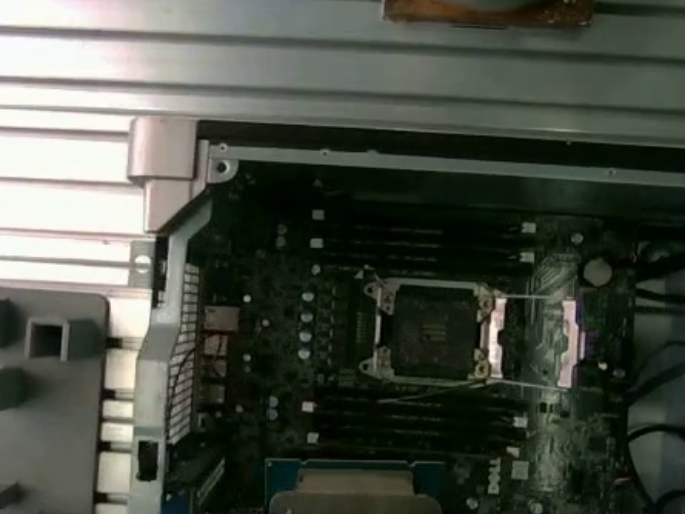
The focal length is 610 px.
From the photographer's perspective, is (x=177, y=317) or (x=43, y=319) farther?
(x=43, y=319)

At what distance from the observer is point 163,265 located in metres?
0.310

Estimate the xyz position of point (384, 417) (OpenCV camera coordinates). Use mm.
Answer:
(30, 115, 434)

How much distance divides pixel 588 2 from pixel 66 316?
0.460 meters

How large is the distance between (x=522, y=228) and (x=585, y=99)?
0.126 m

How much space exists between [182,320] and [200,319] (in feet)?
0.293

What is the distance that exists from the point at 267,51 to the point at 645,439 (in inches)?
16.09

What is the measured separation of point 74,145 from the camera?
0.472 metres

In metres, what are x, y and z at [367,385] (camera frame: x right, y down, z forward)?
(0.018, 0.092, 0.436)

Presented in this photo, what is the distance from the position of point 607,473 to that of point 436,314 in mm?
167

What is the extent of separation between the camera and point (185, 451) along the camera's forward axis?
14.39 inches

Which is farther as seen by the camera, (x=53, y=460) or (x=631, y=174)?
(x=53, y=460)

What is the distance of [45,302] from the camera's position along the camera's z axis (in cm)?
45.6

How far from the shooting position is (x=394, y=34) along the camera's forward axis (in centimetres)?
48.3

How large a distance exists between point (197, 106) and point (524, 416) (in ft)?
1.102

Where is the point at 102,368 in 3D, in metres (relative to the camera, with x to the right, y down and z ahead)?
(-0.183, 0.085, 0.453)

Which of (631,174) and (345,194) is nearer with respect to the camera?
(631,174)

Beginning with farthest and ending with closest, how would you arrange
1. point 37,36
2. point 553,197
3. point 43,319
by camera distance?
point 37,36 > point 43,319 > point 553,197

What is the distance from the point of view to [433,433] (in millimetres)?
434

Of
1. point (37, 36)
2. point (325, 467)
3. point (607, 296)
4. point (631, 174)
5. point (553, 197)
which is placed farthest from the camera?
point (37, 36)

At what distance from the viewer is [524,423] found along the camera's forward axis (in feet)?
1.426

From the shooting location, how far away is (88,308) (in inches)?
17.96

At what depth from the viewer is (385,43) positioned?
1.582 ft
